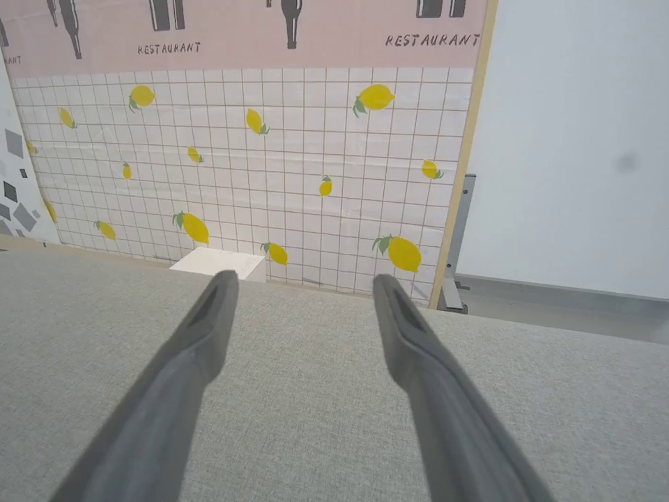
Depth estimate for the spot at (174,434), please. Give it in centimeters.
Approx. 6.3 cm
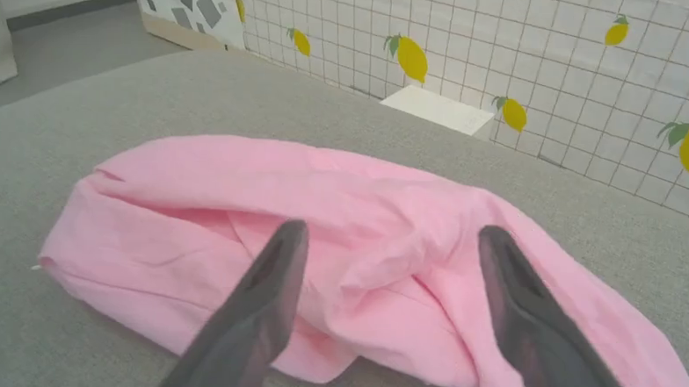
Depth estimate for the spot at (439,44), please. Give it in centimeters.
Approx. 89.7 cm
